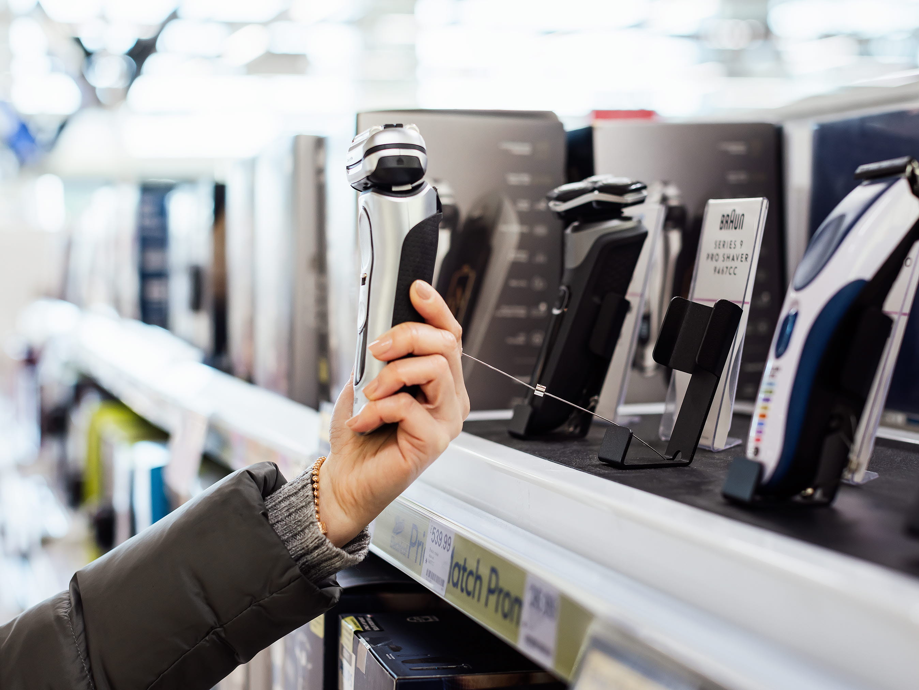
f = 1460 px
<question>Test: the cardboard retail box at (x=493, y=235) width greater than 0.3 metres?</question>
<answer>No.</answer>
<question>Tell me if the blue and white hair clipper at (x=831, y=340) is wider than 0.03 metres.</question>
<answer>Yes.</answer>
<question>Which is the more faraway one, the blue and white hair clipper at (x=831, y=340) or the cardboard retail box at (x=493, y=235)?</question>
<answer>I think the cardboard retail box.</answer>
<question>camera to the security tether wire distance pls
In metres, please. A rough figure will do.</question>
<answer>It's 0.86 metres away.</answer>
